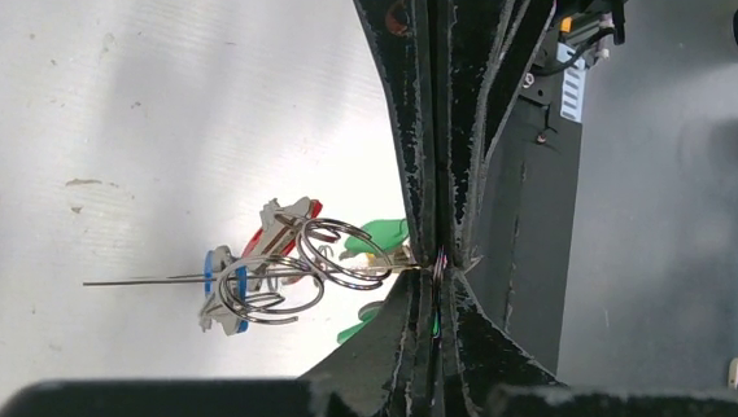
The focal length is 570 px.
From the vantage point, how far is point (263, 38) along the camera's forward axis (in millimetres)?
400

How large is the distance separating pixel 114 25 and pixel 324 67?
0.438ft

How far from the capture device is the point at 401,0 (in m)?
0.103

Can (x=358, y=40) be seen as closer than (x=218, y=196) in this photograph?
No

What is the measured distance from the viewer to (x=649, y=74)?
22.98 inches

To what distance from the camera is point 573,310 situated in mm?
508

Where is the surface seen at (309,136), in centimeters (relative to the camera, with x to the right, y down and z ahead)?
(-4.1, -5.1, 40.8)

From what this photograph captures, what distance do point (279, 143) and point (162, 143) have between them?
2.88 inches

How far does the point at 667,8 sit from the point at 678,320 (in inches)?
13.97

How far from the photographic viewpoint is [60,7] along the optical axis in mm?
351

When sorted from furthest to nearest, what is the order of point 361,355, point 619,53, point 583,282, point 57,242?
point 619,53 > point 583,282 > point 57,242 > point 361,355

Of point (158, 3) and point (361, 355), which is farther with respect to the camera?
point (158, 3)

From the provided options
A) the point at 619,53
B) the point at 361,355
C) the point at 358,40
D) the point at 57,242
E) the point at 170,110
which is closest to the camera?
the point at 361,355

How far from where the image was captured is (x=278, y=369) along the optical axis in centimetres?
38.8

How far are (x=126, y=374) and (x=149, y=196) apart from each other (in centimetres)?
10.7

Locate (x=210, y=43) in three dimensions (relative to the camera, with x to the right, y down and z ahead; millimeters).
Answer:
(-102, -108, 385)

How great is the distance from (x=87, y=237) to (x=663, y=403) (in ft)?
1.193

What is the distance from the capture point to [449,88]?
105mm

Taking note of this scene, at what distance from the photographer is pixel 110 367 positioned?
34.7 centimetres

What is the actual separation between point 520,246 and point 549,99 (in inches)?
5.59

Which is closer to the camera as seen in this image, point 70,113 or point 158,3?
point 70,113

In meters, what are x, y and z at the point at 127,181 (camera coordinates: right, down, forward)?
(-0.143, -0.016, 0.358)

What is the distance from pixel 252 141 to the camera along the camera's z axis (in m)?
0.392
